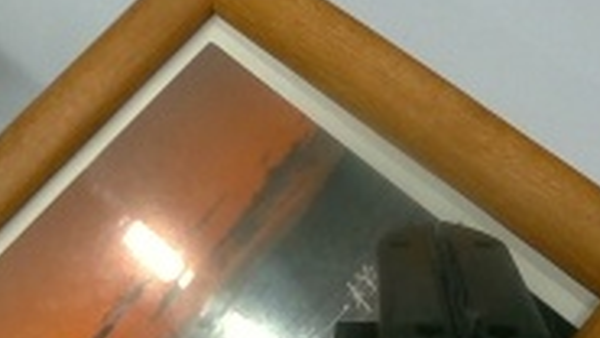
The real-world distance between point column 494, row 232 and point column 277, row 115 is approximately 0.048 m.
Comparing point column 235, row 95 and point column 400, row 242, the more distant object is point column 235, row 95.
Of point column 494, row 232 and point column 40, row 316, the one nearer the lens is point column 494, row 232.
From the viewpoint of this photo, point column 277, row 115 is 0.132 m away.
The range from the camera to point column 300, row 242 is 0.120 m.
